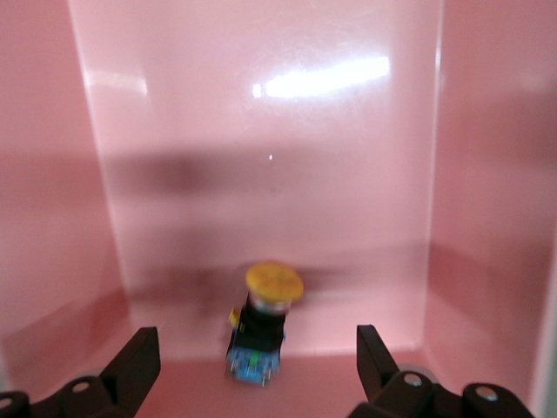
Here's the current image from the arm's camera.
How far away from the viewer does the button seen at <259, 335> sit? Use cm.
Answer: 22.1 cm
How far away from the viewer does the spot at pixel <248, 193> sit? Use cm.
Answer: 22.4 cm
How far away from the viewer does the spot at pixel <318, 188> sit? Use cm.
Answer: 22.2 cm
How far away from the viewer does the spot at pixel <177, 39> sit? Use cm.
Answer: 19.9 cm
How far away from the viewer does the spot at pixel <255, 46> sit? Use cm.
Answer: 20.0 cm
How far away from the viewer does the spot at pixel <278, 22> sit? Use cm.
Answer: 19.6 cm
